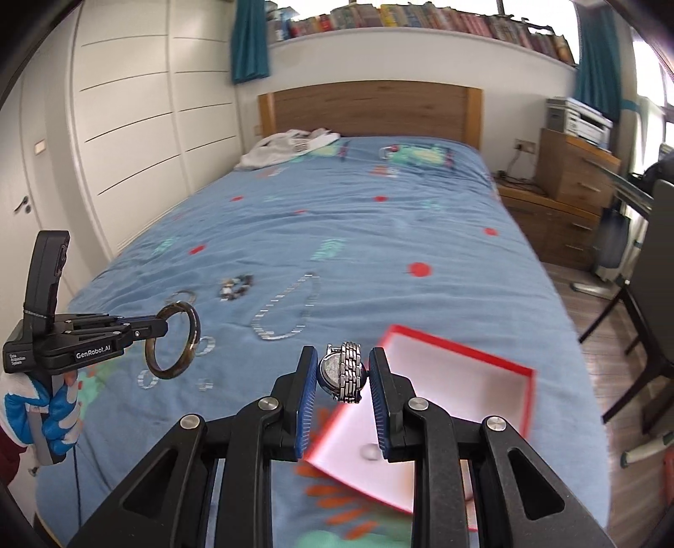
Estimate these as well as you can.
- what is the distance from camera to the spot at pixel (147, 189) minus the distance to the spot at pixel (346, 368)
I need it in mm. Number only.
= 963
- what is the distance from camera to the spot at pixel (317, 328) minus the distance to the spot at pixel (489, 391)
I need it in mm. Number only.
= 111
- what is the distance from camera to the spot at pixel (339, 494) minus the distance to the spot at pixel (131, 326)
I need it in mm. Number only.
= 39
- How much distance lies between the spot at pixel (317, 328) and the spot at pixel (489, 391), point to point (mm)? Number only.
= 261
- Give me the depth of the spot at pixel (127, 231). I need it in mm. Number only.
= 1010
